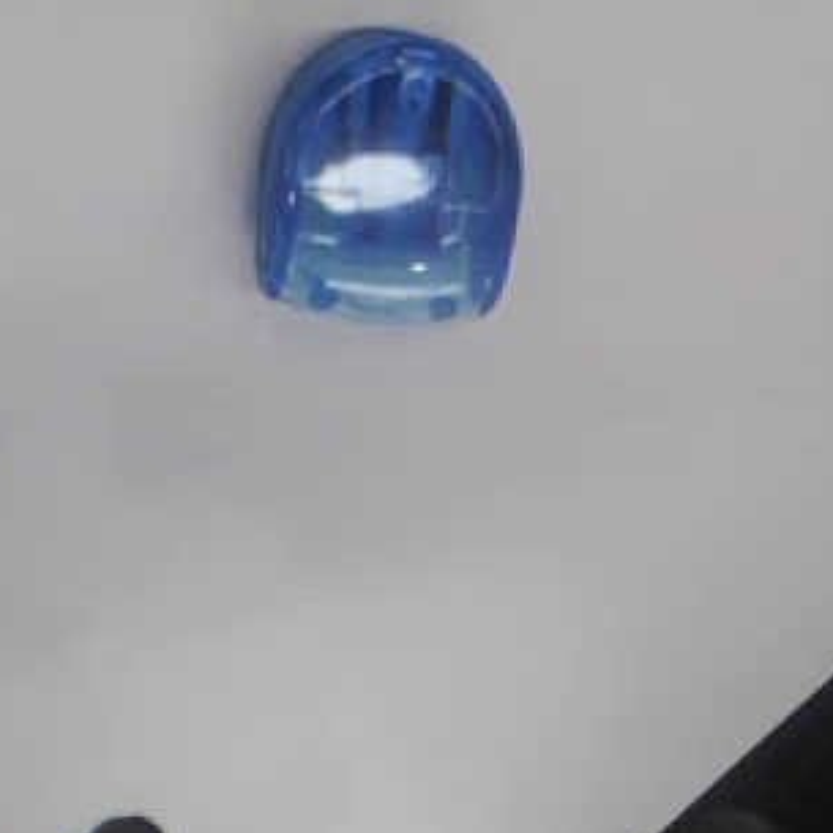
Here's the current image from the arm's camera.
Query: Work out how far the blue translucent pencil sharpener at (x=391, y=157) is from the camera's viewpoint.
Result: 18.5 cm or so.
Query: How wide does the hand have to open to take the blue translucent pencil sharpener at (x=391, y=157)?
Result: Maybe 3.6 cm.
